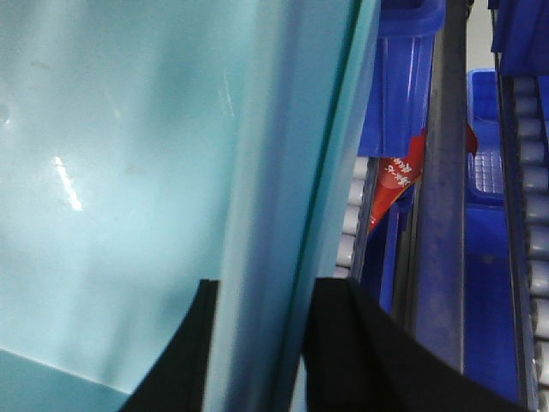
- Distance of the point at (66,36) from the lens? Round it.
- 22 cm
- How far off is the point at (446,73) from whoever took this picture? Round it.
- 46 cm
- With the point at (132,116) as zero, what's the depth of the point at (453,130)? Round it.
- 20 cm
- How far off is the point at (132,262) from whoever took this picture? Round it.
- 21 cm
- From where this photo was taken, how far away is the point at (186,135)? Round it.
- 21 cm
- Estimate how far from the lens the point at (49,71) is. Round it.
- 22 cm
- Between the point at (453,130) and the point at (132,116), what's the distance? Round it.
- 32 cm
